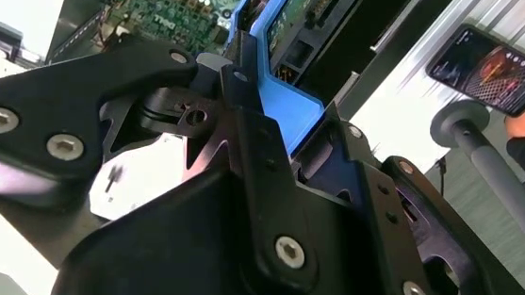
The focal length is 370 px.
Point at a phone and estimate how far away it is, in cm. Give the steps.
Position in the image: (474, 63)
Opposite edges: (476, 99), (504, 43)
Span in the image = √((504 - 476)² + (99 - 43)²) = 63 px
True span ≈ 8.0 cm
Depth = focal length · true span / span in the image = 370 · 8.0 / 63 = 47.0 cm
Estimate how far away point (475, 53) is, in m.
0.466
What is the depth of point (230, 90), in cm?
10.7
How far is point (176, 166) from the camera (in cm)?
59.1
